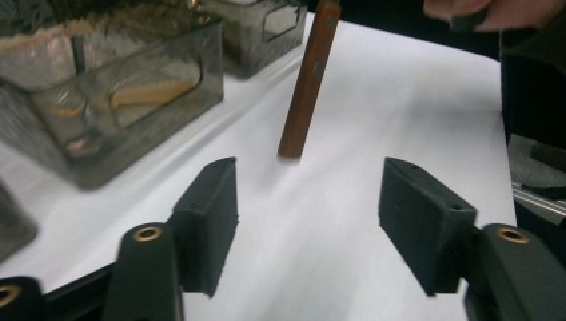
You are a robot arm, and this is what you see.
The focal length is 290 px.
> Tell which is farther away: point [335, 127] or point [174, 67].
Point [335, 127].
> Tell which is farther away: point [319, 114] or point [26, 173].
Point [319, 114].
> Tell which is farther away: point [72, 23] or point [262, 288].
Point [72, 23].
> Tell me the distance between the camera and point [485, 88].
Around 364 mm.
> So how far is point [174, 67] from point [72, 23]?
Around 242 mm.
> Find the distance between point [262, 288] and point [26, 173].
Around 180 mm.
